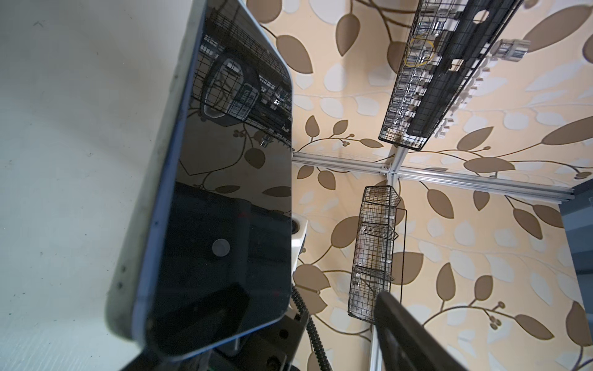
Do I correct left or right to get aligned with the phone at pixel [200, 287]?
I'm going with left.

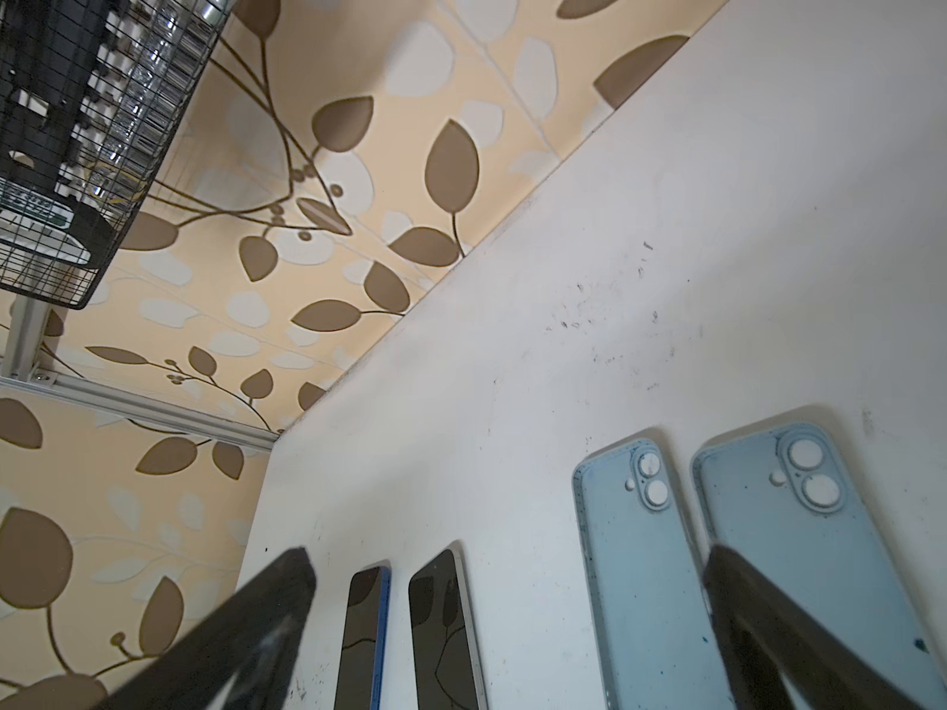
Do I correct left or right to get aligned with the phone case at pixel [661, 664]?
I'm going with right.

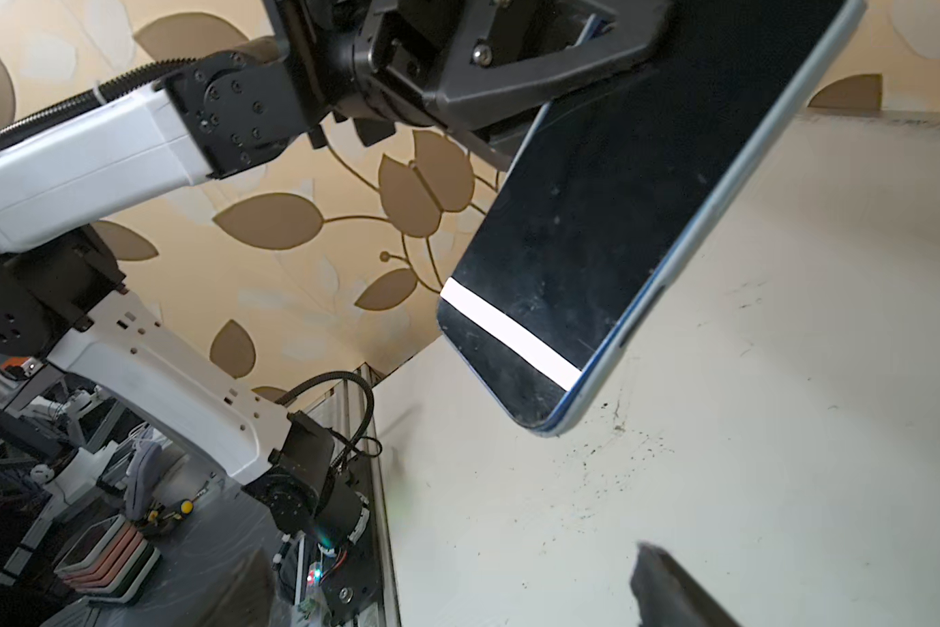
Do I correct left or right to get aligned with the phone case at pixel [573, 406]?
I'm going with right.

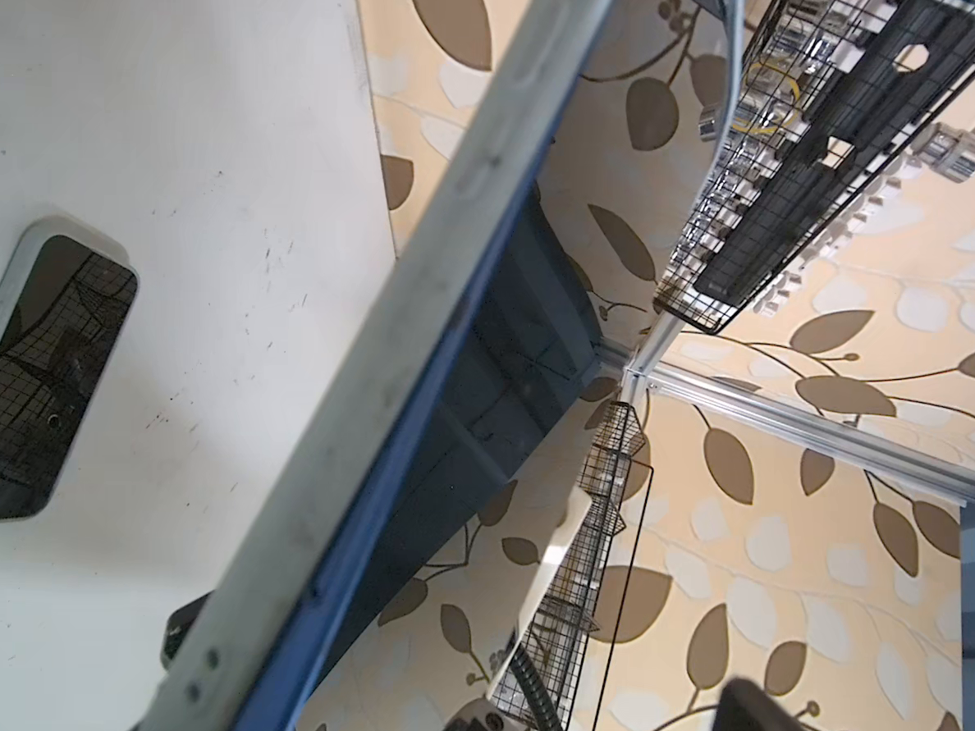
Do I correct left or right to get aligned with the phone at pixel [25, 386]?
I'm going with left.

